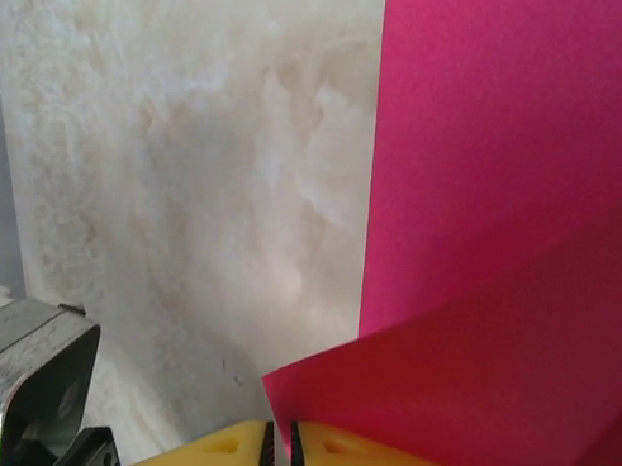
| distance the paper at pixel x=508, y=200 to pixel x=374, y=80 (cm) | 4 |
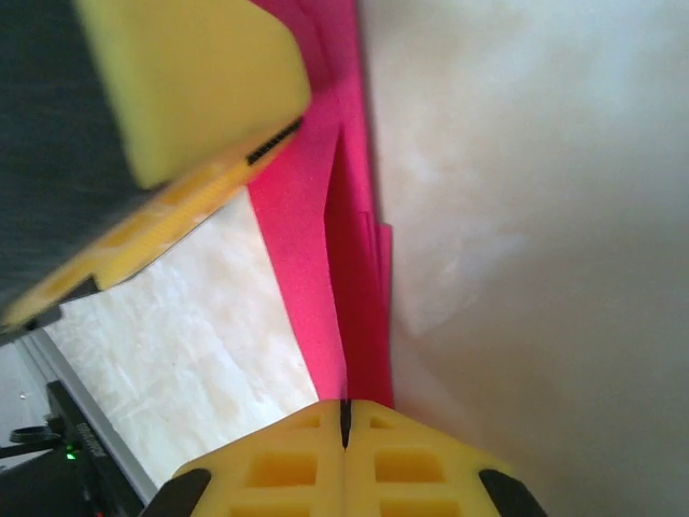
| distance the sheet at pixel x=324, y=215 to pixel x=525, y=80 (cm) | 5 |
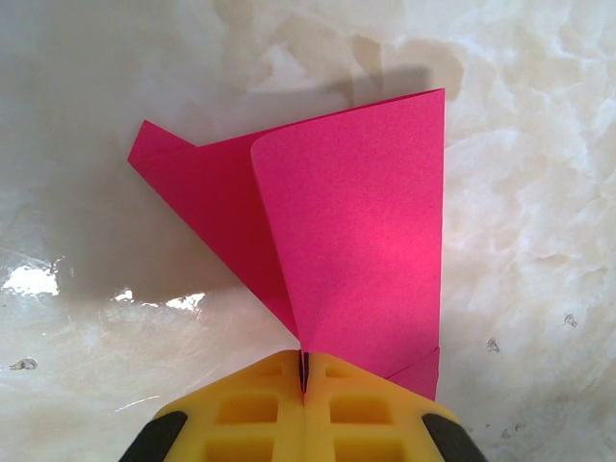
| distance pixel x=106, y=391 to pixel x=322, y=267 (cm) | 7 |
